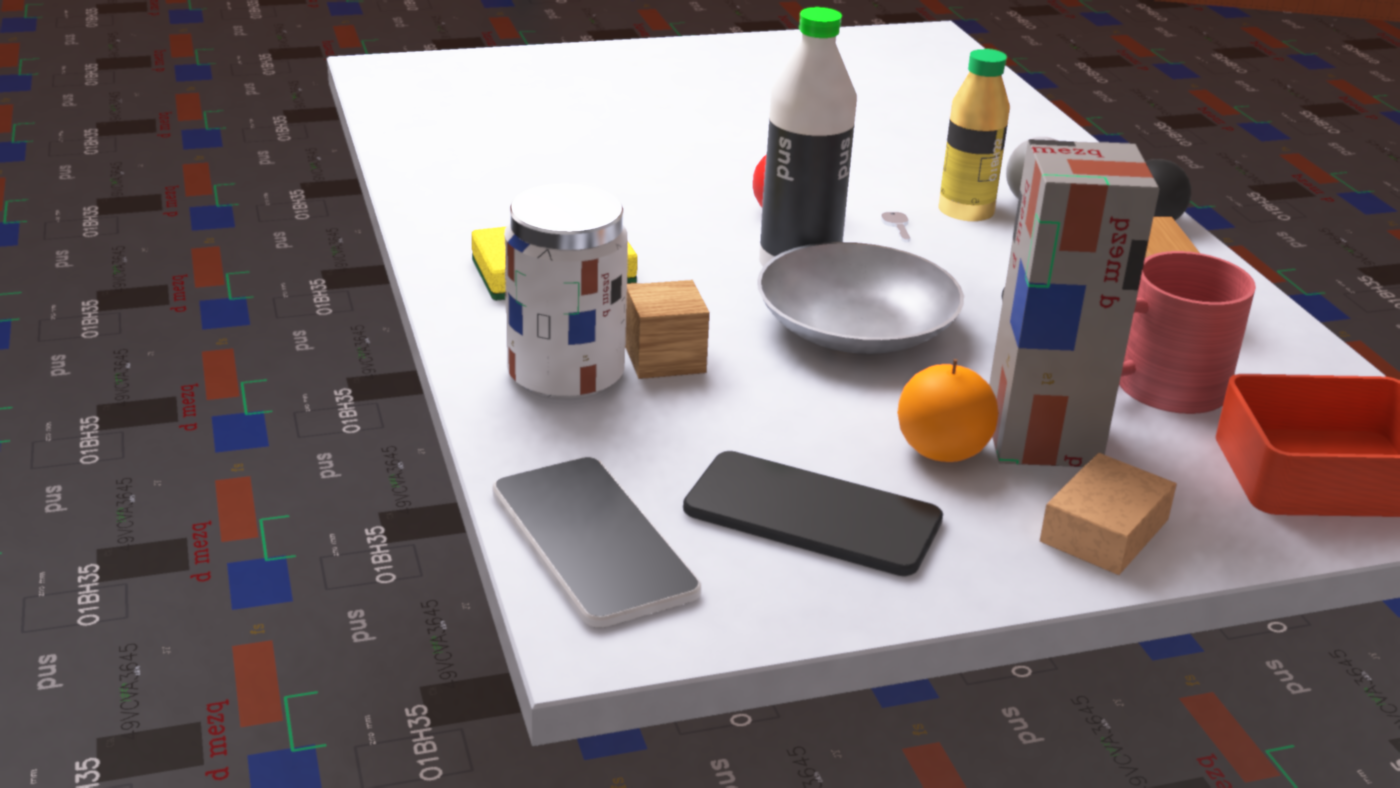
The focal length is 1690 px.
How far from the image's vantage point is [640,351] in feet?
3.853

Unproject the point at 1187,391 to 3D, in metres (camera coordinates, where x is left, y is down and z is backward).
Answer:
(-0.337, -0.002, -1.172)

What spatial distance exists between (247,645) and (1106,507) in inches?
55.11

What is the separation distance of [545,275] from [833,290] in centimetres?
28.1

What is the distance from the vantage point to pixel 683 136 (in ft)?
5.114

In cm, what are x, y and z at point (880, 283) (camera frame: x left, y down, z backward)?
(-13.9, -8.5, -130.3)

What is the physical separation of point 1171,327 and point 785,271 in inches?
11.53

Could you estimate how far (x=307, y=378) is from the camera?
269.0cm

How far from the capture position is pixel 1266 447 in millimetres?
1067

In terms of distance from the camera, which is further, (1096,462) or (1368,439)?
(1368,439)

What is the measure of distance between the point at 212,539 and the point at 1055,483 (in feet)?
4.994

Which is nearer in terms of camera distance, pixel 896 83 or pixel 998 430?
pixel 998 430

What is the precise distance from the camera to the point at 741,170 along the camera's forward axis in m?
1.500

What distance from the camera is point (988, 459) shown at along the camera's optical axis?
1120 millimetres

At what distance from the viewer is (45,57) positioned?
380.8 centimetres

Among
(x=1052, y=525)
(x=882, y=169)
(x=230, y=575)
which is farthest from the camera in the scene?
(x=230, y=575)

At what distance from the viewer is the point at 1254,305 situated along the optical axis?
1.325 metres
